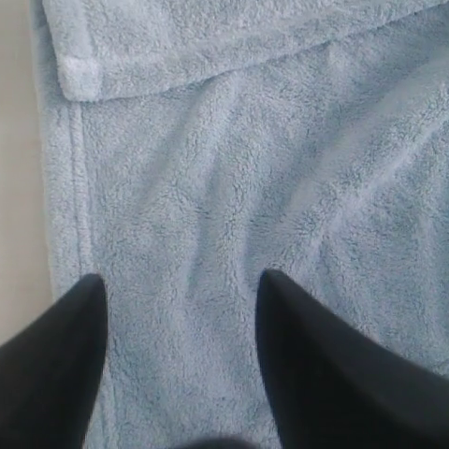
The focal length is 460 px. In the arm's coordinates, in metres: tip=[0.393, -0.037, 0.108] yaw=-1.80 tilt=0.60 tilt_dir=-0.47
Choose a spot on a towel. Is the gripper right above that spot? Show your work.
Towel: at (260, 186)
Going straight down, the gripper lands at: (149, 316)
Error right in the picture ≈ 0.061 m
Error up in the picture ≈ 0.070 m
Picture right, in the arm's axes = (cos(yaw), sin(yaw)) = (cos(-1.80), sin(-1.80)) = (-0.227, -0.974)
Picture up, in the arm's axes = (-sin(yaw), cos(yaw)) = (0.974, -0.227)
Move = error right · picture right + error up · picture up = 0.061 · (-0.227, -0.974) + 0.070 · (0.974, -0.227) = (0.054, -0.075) m
Goal = tip + move = (0.393, -0.037) + (0.054, -0.075) = (0.447, -0.112) m
Distance to move = √(0.054² + (-0.075)²) = 0.092 m
Lined up (within 0.02 m)? 0.092 ≥ 0.02, so no
